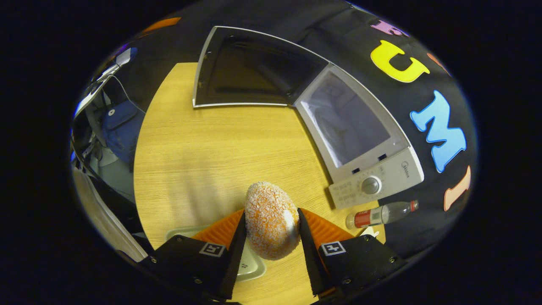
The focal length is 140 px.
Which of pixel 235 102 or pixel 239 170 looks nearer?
pixel 239 170

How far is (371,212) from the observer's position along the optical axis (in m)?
0.252

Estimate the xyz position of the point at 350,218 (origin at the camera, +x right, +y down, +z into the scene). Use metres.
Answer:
(0.221, 0.199, 0.295)

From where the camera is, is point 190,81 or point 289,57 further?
point 190,81

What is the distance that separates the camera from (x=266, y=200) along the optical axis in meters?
0.125

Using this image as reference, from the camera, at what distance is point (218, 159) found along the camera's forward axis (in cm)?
25.6

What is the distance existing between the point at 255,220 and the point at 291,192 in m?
0.182

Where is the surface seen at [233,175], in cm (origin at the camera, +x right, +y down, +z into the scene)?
(-7.3, 4.2, 25.1)

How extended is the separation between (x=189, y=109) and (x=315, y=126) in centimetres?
36.3

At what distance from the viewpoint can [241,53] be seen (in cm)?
19.3

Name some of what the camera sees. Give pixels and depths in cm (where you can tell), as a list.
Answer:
- wooden table (203, 157): 24.4 cm
- cream plate (250, 263)
- white microwave (372, 181): 20.8 cm
- red label (364, 218): 25.7 cm
- blue bag (118, 127)

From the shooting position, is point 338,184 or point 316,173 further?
point 316,173

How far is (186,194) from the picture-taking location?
19.2 centimetres

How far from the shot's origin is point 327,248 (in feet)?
0.201

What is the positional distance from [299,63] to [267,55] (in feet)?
0.338

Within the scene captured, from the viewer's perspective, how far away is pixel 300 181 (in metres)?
0.312

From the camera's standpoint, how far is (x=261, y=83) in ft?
1.031

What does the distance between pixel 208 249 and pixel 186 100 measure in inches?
15.58
